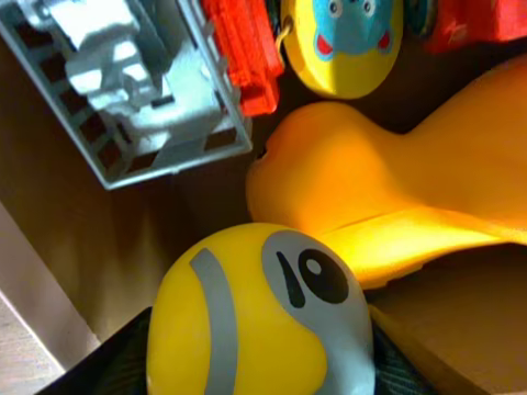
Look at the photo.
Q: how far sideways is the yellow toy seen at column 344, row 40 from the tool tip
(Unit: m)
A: 0.027 metres to the right
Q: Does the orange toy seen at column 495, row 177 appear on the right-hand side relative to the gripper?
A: Yes
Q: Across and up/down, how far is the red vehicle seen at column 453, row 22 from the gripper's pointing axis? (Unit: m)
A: 0.056 metres to the right / 0.073 metres up
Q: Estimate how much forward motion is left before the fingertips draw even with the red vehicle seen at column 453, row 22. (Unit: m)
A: Approximately 0.043 metres
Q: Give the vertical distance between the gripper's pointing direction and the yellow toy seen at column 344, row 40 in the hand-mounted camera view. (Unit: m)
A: 0.068 metres up
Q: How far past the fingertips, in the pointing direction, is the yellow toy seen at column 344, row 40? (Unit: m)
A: Approximately 0.055 metres
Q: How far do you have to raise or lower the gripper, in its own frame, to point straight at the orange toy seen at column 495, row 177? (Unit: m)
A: 0.036 metres up
